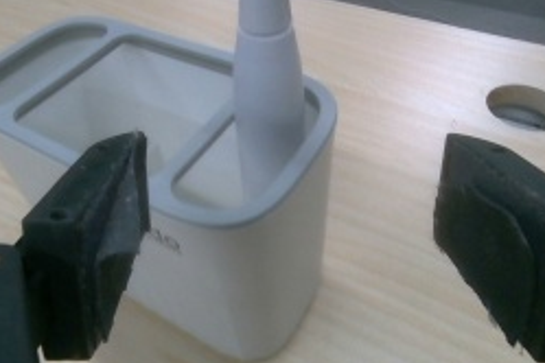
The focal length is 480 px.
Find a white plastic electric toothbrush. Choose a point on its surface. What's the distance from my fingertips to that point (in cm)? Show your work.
Where the fingertips would meet: pixel (285, 167), depth ≈ 11.2 cm
White plastic electric toothbrush: pixel (268, 60), depth ≈ 14.0 cm
Ahead = object depth - fingertip depth = 14.0 - 11.2 = 2.8 cm
Right of the fingertips ≈ -0.3 cm
Down from the fingertips ≈ -2.9 cm
Total distance = √(ahead² + right² + down²) = √(2.8² + (-0.3)² + (-2.9)²) = 4.0 cm
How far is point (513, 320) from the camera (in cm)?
7.5
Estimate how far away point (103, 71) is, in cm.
21.9
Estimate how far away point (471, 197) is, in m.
0.09
